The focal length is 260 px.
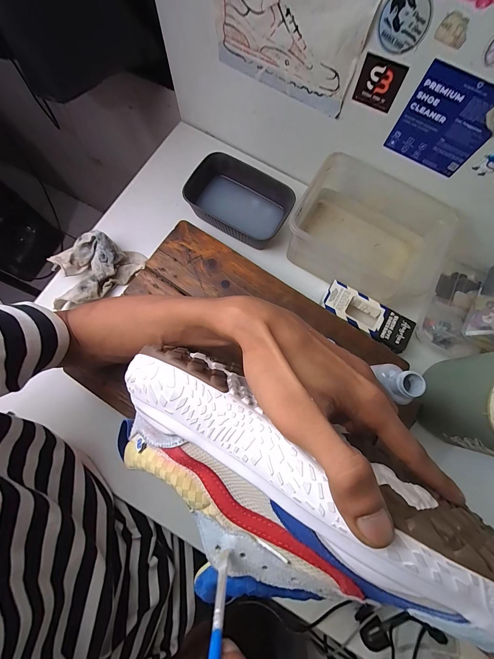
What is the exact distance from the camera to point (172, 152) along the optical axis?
0.474 meters

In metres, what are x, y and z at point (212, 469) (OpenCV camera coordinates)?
(-0.023, 0.093, 0.175)

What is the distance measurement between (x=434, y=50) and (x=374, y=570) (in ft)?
1.433

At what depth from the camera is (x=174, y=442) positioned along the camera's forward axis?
0.599 feet

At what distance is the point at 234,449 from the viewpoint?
0.527 ft

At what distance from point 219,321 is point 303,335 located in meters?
0.058

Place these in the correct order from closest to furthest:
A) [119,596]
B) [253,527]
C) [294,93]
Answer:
[253,527] < [119,596] < [294,93]

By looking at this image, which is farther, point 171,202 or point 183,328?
point 171,202

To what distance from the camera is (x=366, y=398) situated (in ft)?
0.536

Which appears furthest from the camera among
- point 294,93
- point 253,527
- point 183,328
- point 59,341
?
point 294,93

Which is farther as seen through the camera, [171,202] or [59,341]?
[171,202]

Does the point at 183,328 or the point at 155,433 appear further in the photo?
the point at 183,328

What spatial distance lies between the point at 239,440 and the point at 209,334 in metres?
0.085

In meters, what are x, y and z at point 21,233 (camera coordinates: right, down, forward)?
(-0.918, -0.393, 1.072)

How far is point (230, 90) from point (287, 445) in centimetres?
52.9

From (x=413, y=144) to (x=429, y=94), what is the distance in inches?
2.23

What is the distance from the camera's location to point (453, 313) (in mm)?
414

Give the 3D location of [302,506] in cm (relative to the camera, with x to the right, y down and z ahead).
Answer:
(2.8, 9.0, 13.4)

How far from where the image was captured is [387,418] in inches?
6.53

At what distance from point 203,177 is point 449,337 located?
0.483 metres

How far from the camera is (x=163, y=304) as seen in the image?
22.4 cm

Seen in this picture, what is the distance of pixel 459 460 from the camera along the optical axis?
0.964ft

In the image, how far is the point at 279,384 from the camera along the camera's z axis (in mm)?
147
